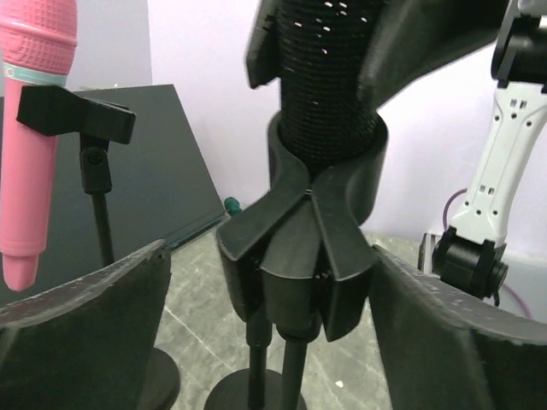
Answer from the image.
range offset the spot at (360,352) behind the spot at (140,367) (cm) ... 36.1
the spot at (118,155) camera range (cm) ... 61.6
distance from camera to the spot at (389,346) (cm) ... 11.7
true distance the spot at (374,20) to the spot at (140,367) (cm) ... 13.1
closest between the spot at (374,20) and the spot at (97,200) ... spot at (374,20)
